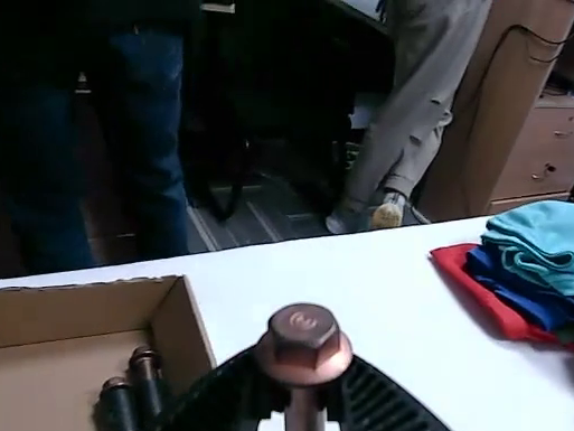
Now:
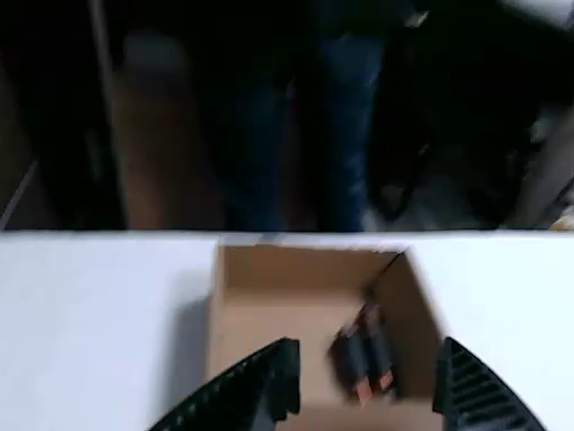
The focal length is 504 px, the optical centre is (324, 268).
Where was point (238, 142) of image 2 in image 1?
[16, 158]
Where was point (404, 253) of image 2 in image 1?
[183, 276]
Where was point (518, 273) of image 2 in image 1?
[314, 281]
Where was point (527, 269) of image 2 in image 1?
[322, 275]
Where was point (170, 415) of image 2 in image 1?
on the gripper
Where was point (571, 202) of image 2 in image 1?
[386, 190]
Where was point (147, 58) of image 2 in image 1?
out of view
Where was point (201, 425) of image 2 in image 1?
on the gripper
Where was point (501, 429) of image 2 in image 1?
on the gripper
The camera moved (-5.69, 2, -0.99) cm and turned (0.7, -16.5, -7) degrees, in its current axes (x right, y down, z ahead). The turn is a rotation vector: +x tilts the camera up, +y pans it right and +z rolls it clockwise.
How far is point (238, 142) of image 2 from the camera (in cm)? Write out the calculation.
Match in image 1: (16, 158)
Lens distortion: small
With the camera's turn undone = (16, 158) rotated by (-0.7, 16.5, 7) degrees = (203, 152)
Parallax in x = 203 − 238 = -35 px
Pixels from centre = 203 − 324 = -121 px
Depth = (focal length × move right − pixels from centre × move ahead) ÷ parallax = (504 × (-5.69) − (-121) × (-0.99)) ÷ (-35) = (-2867.76 − 119.79) ÷ (-35) = -2987.55 ÷ (-35) = 85.4 cm
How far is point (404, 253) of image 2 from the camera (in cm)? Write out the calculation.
Match in image 1: (183, 276)
Lens distortion: small
With the camera's turn undone = (183, 276) rotated by (-0.7, 16.5, 7) degrees = (331, 274)
Parallax in x = 331 − 404 = -73 px
Pixels from centre = 331 − 324 = 7 px
Depth = (focal length × move right − pixels from centre × move ahead) ÷ parallax = (504 × (-5.69) − 7 × (-0.99)) ÷ (-73) = (-2867.76 − (-6.93)) ÷ (-73) = -2860.83 ÷ (-73) = 39.2 cm
